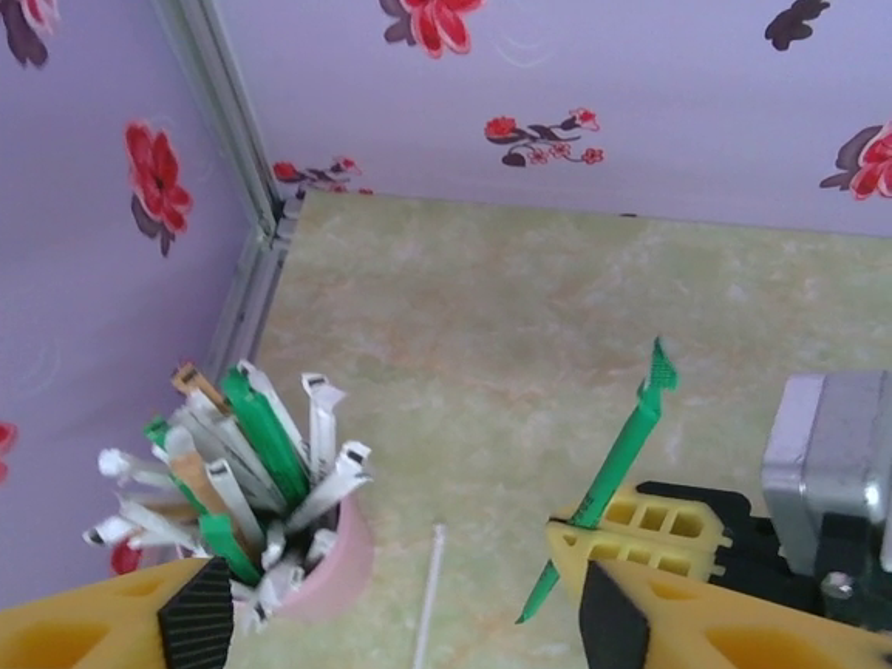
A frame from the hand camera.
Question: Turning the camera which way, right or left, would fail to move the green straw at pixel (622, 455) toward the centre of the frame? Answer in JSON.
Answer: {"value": "left"}

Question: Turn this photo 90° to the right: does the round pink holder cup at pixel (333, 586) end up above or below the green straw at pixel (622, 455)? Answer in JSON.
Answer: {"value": "above"}

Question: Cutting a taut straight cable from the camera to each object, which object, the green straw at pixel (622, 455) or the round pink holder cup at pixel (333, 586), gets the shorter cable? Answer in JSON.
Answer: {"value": "the green straw"}

